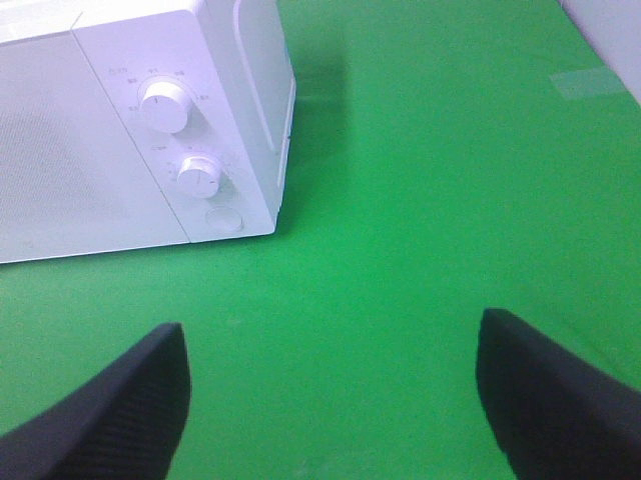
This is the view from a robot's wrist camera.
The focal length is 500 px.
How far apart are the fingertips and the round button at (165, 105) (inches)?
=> 12.1 inches
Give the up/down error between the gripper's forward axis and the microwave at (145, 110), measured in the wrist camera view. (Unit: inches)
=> up 0.6 inches
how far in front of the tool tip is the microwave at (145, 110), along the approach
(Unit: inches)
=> 11.3 inches
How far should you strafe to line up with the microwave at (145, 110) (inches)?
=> left 5.0 inches
